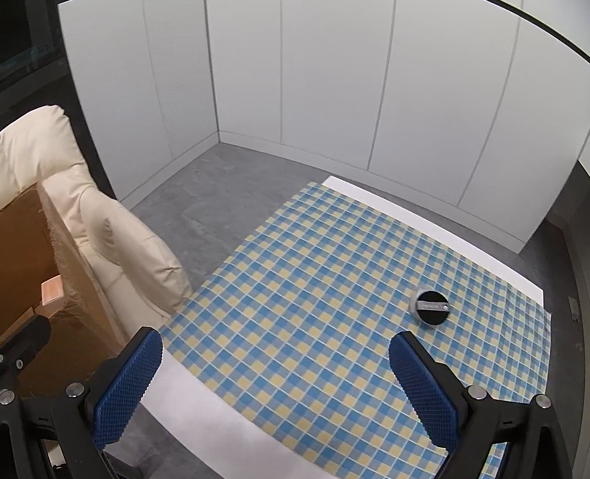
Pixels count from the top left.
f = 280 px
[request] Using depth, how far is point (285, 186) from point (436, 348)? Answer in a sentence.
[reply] The distance is about 106.8 centimetres.
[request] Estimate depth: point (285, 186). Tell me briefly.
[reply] Depth: 129.5 centimetres.
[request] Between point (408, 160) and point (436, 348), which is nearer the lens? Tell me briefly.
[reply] Point (436, 348), by the look of it.
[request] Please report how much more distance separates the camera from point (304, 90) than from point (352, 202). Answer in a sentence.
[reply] That's about 60.4 centimetres.
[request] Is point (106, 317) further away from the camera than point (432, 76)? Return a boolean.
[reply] False
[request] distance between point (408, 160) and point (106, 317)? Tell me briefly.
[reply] Looks like 121.9 centimetres.
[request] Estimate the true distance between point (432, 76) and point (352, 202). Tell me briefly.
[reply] 75.7 centimetres
